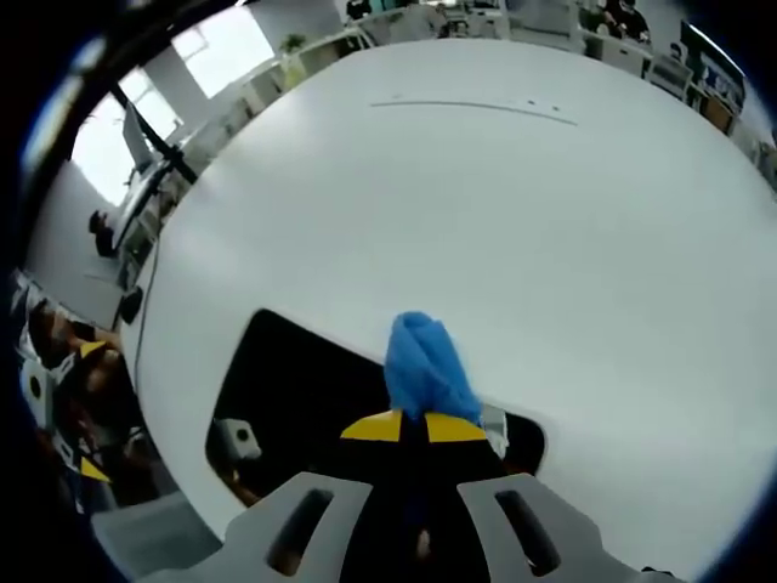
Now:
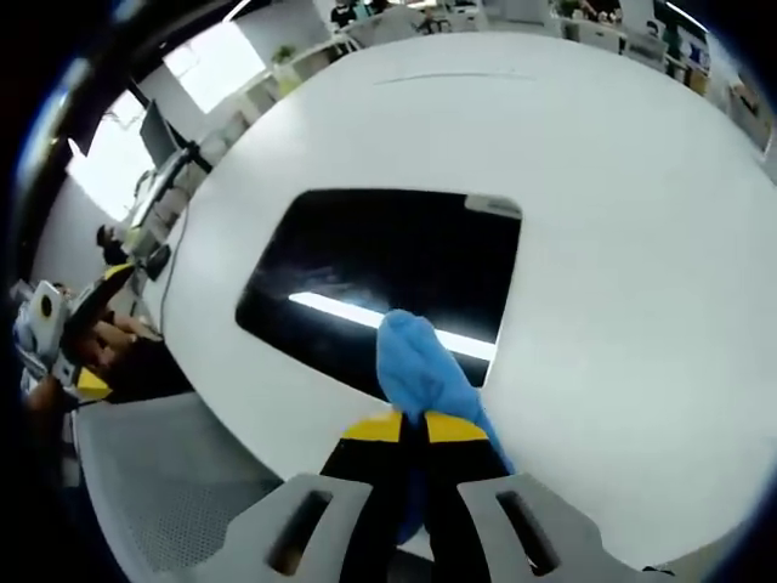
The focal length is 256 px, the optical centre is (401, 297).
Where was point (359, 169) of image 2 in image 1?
[334, 289]
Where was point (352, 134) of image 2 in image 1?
[332, 201]
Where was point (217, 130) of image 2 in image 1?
[220, 116]
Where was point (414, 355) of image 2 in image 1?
moved
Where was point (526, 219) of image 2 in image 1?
[547, 447]
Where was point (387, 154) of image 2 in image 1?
[375, 270]
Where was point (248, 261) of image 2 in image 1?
[209, 384]
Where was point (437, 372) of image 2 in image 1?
moved
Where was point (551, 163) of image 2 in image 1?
[607, 334]
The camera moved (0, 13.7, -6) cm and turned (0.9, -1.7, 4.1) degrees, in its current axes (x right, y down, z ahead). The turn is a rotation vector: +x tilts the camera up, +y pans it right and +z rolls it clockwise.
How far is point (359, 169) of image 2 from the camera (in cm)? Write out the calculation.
In image 1: (334, 289)
Lens distortion: too large to triangulate
Depth ~ 24.7 cm
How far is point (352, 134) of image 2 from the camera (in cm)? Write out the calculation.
In image 1: (332, 201)
Lens distortion: too large to triangulate
Depth ~ 29.3 cm
